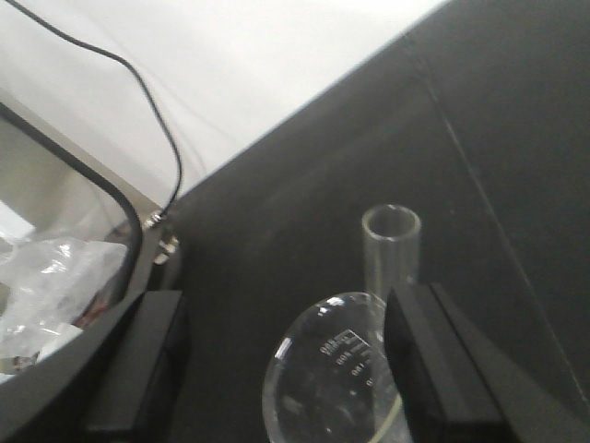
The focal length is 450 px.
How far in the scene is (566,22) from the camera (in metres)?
0.42

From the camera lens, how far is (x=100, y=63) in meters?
0.65

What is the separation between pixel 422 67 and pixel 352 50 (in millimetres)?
121

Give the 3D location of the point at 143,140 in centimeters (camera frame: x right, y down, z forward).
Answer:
(-23.1, -9.6, 72.4)

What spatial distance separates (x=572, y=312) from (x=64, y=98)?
0.69 metres

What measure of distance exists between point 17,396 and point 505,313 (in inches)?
10.99

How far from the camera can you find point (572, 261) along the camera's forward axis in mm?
276

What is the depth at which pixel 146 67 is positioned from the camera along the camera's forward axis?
650 mm

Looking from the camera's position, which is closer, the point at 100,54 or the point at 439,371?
the point at 439,371

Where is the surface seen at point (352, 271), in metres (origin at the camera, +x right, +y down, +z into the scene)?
(0.055, 0.061, 0.397)

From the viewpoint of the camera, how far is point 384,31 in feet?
2.00

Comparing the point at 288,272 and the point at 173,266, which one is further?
the point at 173,266

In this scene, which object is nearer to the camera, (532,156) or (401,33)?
(532,156)

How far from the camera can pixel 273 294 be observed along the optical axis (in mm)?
457

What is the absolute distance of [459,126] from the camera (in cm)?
42.3

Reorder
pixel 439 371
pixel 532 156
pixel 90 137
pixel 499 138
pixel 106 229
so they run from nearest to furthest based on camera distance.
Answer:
pixel 439 371
pixel 532 156
pixel 499 138
pixel 106 229
pixel 90 137

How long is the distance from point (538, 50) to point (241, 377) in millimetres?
401

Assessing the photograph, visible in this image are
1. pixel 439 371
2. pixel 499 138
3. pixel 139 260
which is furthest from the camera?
pixel 139 260

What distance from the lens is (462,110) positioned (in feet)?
1.43

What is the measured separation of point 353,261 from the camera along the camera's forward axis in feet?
1.33

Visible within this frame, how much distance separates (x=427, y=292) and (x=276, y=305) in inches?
13.86

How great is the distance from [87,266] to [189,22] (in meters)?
0.34

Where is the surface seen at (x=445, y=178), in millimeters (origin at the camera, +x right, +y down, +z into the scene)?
(133, -19, 392)
